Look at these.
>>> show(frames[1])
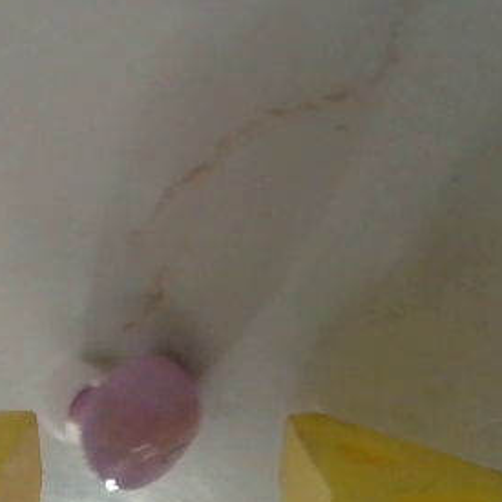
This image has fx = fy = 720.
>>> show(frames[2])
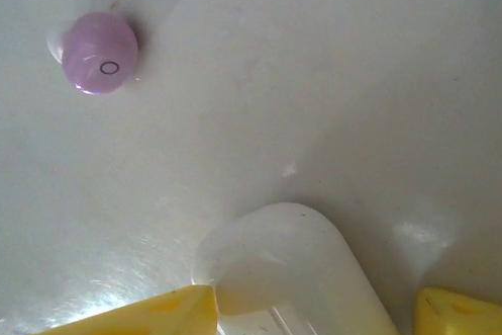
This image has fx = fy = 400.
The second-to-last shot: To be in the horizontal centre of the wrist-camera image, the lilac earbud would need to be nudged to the right.
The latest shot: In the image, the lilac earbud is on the left.
